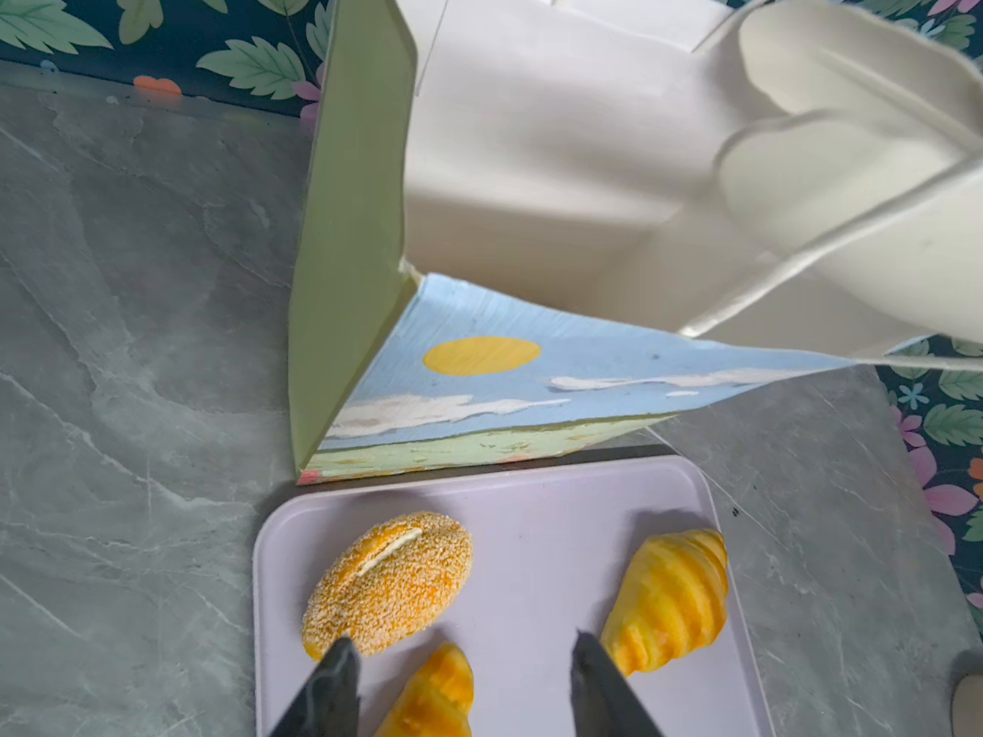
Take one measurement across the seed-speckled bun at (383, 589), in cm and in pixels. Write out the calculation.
Real span: about 6.1 cm
Edges: (345, 552), (424, 628)
Apparent span = sqrt((424 - 345)^2 + (628 - 552)^2) = 110 px
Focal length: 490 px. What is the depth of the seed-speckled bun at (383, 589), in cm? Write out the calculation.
Distance from the camera = focal length * real span / apparent span = 490 * 6.1 / 110 = 27.2 cm
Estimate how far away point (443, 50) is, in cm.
16.8
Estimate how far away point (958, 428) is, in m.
0.618
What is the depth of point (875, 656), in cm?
48.4
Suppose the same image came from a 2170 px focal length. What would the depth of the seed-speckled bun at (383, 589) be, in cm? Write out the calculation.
Distance from the camera = focal length * real span / apparent span = 2170 * 6.1 / 110 = 120.3 cm
